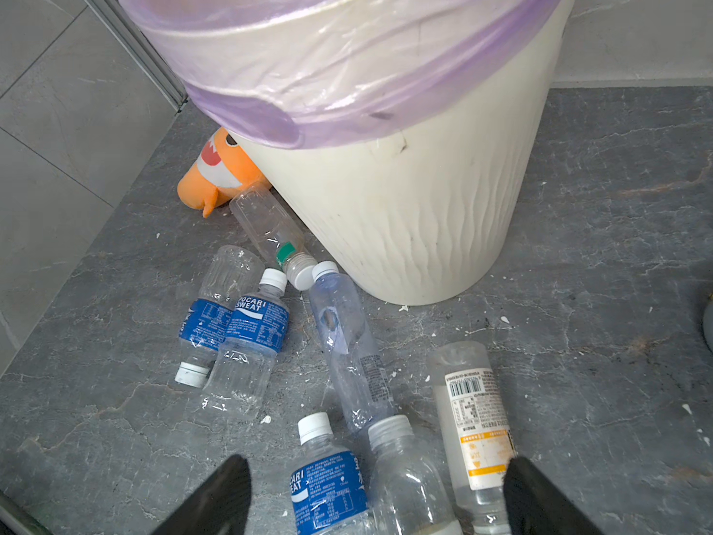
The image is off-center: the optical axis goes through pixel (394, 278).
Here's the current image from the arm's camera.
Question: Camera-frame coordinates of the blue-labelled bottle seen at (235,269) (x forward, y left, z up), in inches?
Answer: (16.1, 7.0, 0.7)

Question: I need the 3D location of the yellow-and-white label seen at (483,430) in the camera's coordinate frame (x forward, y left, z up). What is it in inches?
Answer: (10.3, -3.4, -4.3)

